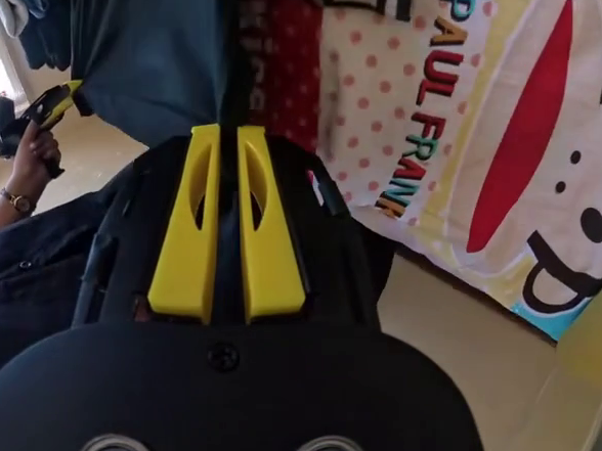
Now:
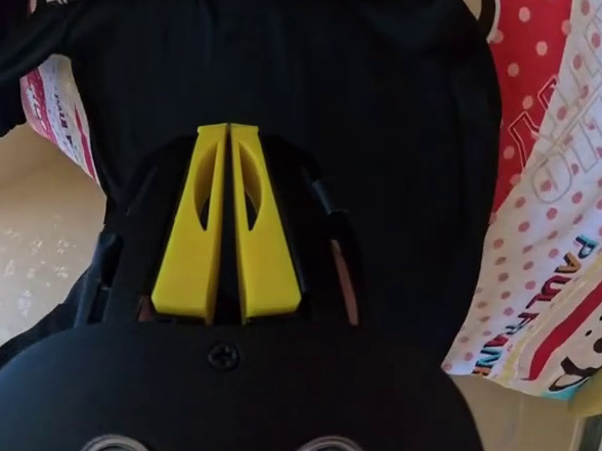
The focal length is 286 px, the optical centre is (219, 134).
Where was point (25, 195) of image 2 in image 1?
[91, 137]
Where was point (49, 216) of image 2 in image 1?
[111, 152]
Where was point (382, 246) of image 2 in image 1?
[252, 38]
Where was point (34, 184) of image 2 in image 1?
[100, 128]
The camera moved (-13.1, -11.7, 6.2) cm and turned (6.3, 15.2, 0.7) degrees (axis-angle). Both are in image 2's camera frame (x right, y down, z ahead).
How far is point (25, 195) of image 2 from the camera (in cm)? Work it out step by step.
In image 1: (91, 137)
Lens distortion: too large to triangulate
Depth ≈ 119.1 cm
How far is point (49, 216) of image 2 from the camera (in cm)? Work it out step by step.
In image 1: (111, 152)
Lens distortion: too large to triangulate
Depth ≈ 108.9 cm
